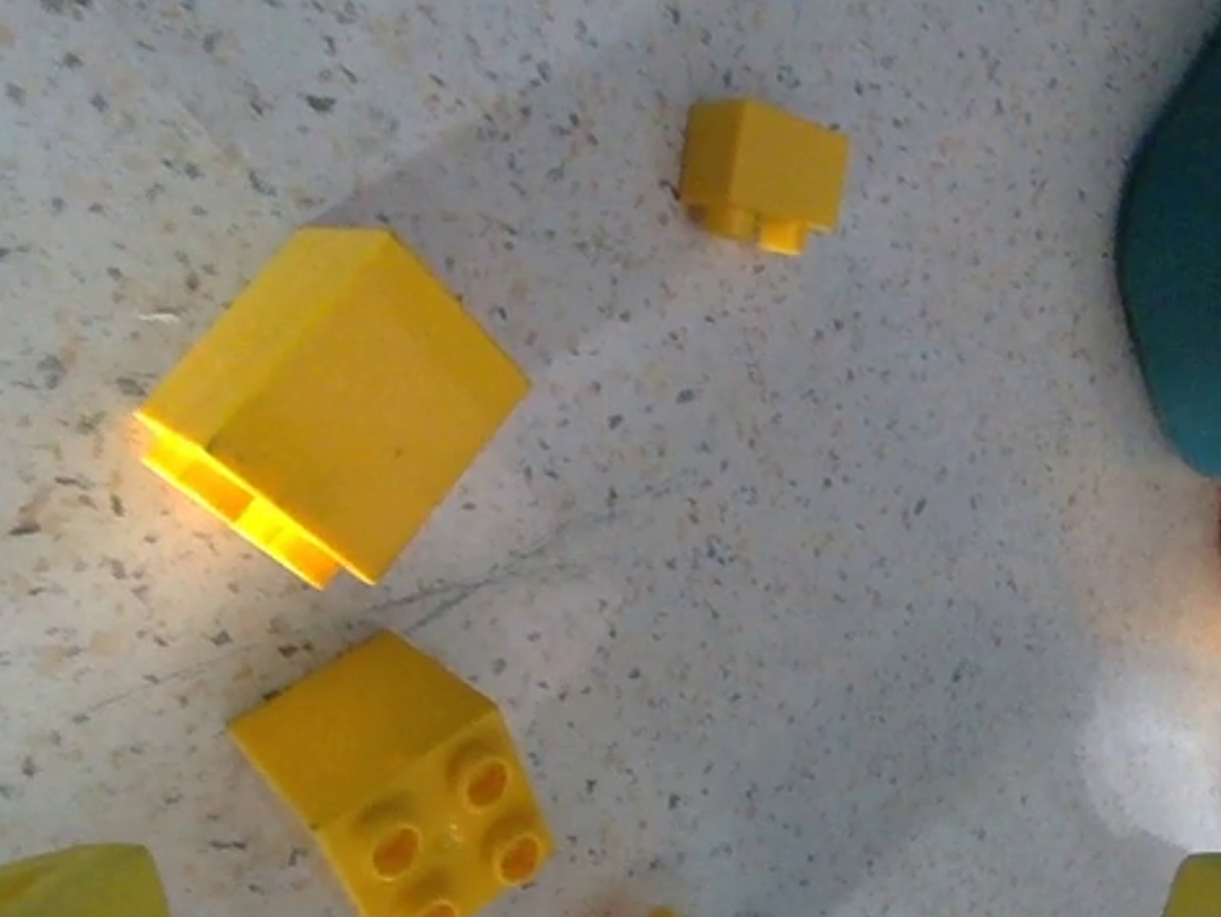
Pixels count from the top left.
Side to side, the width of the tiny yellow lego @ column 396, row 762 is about 31 mm.
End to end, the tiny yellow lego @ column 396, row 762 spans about 48 mm.
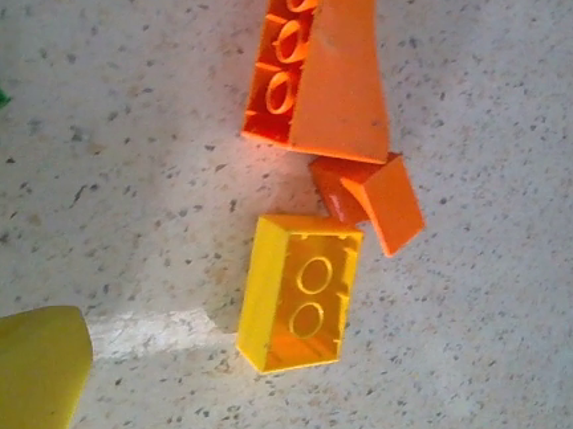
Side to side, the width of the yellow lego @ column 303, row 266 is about 35 mm.
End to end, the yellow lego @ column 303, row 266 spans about 51 mm.
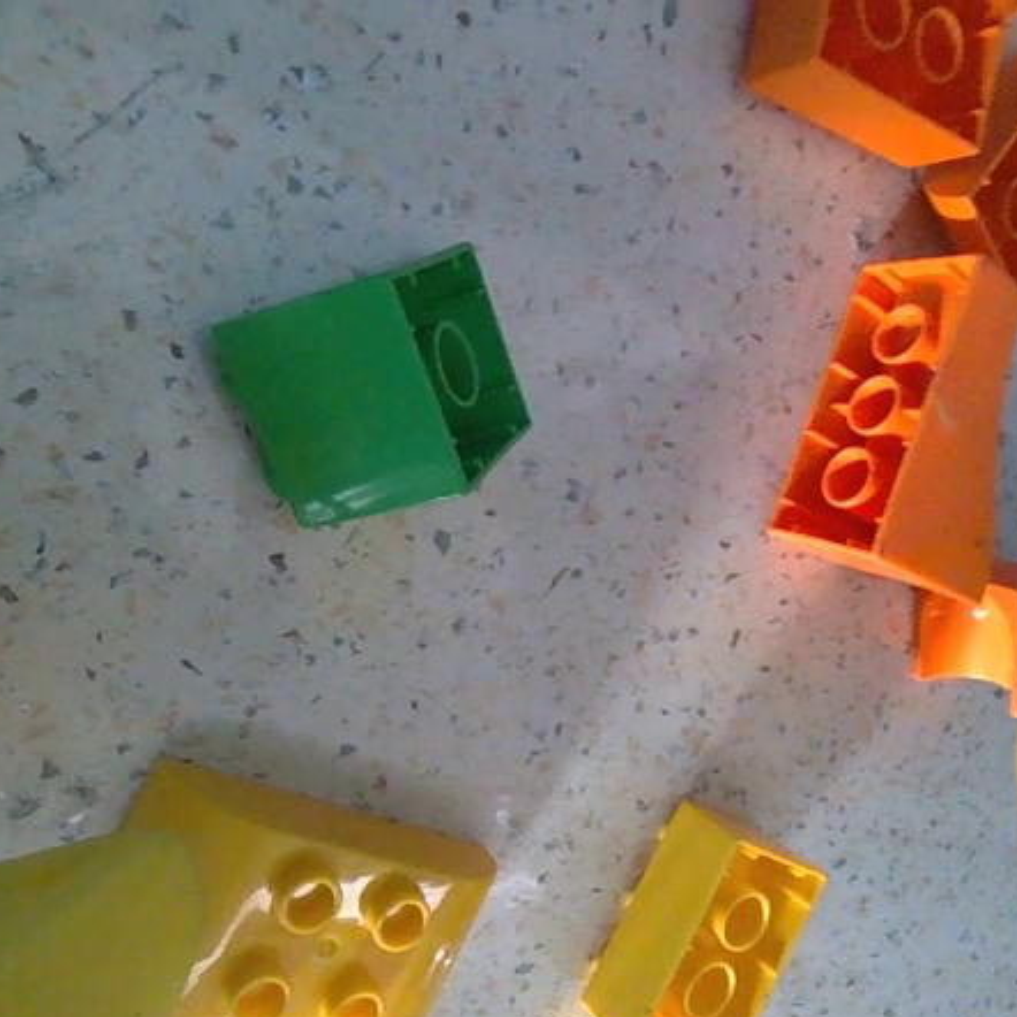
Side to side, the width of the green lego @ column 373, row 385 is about 42 mm.
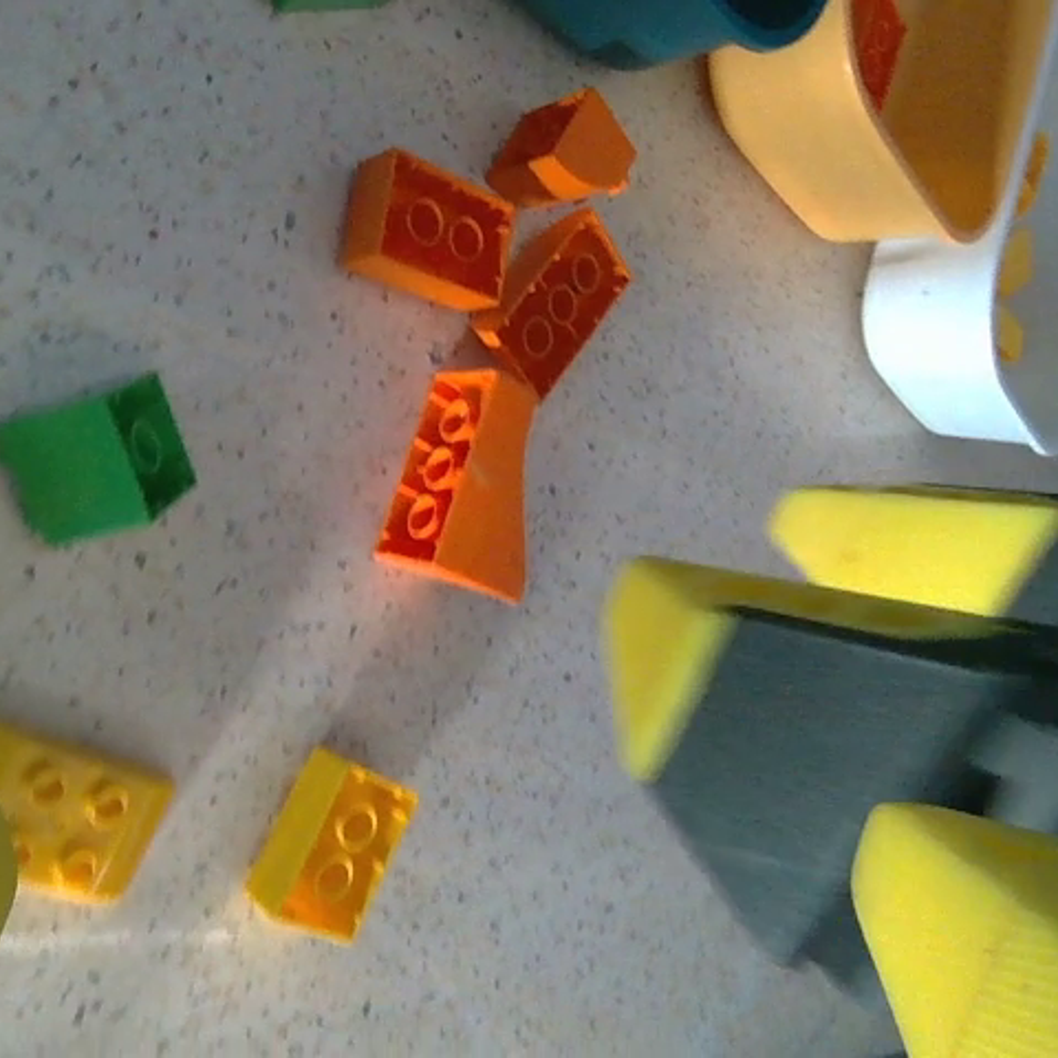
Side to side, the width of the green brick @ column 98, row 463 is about 40 mm.
